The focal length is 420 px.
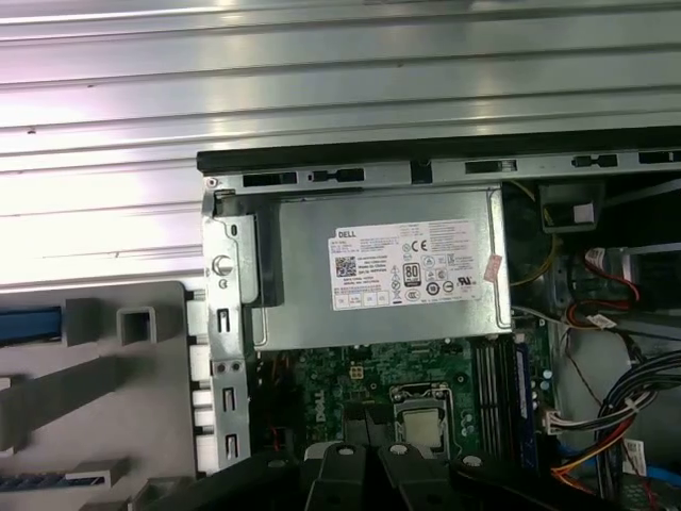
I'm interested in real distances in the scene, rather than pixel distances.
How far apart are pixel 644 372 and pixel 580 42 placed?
0.298m

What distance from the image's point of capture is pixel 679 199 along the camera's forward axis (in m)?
0.243

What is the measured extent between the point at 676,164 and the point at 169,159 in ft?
1.211

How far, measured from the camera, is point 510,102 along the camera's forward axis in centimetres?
38.6

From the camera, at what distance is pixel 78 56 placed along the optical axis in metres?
0.382

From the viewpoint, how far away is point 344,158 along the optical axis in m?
0.211

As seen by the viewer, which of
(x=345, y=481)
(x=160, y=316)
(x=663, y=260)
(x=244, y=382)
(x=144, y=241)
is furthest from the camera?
(x=144, y=241)

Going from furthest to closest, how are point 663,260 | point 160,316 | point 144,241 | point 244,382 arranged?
point 144,241, point 160,316, point 663,260, point 244,382

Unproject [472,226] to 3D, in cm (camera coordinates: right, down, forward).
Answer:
(7.1, -1.9, 22.2)

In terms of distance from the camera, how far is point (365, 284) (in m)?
0.220

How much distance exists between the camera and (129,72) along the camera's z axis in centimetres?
38.2

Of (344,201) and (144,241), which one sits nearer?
(344,201)

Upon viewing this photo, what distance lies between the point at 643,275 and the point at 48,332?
43.5 centimetres

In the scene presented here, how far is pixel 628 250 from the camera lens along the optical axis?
28.6cm

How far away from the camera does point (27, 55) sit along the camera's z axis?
1.251ft

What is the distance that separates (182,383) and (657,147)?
376 mm

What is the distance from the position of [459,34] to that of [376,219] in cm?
26.8

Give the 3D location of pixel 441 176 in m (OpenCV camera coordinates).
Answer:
(0.052, -0.043, 0.214)

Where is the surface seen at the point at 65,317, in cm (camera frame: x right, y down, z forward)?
(-21.4, 4.4, 32.7)

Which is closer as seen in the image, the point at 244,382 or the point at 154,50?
the point at 244,382

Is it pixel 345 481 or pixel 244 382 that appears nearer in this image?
pixel 345 481

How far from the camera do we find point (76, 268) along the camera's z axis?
37.5cm
